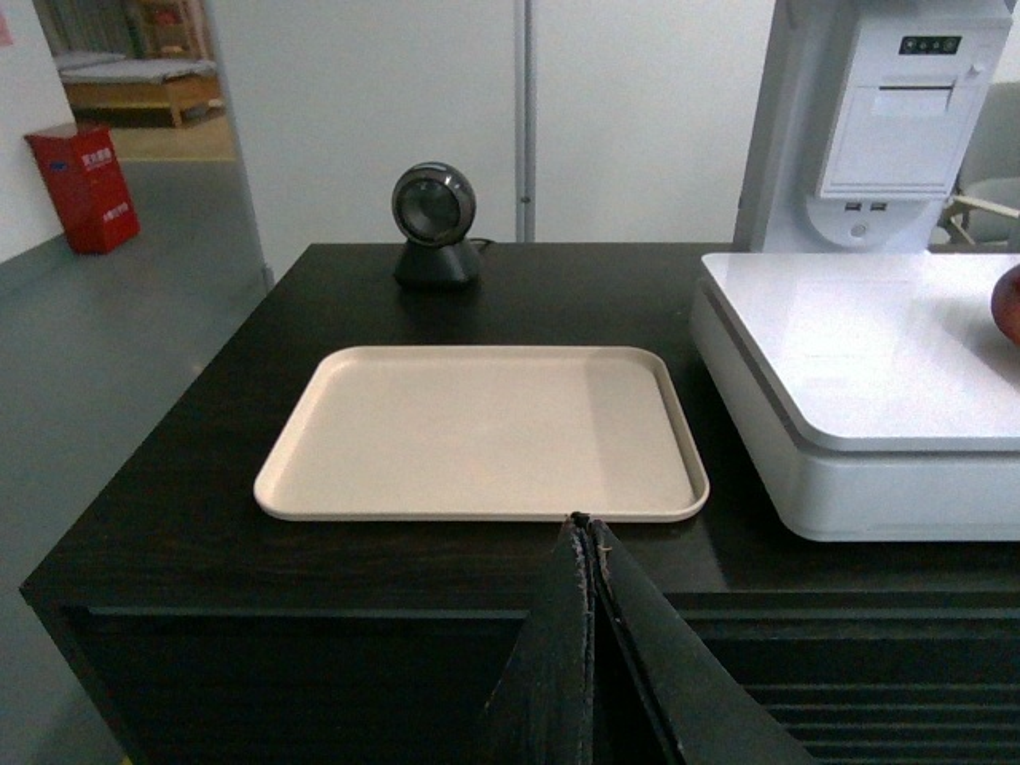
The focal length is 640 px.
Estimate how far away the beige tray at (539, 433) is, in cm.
47.1
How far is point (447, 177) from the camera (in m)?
0.679
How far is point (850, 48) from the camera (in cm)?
52.3
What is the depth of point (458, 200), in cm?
68.2
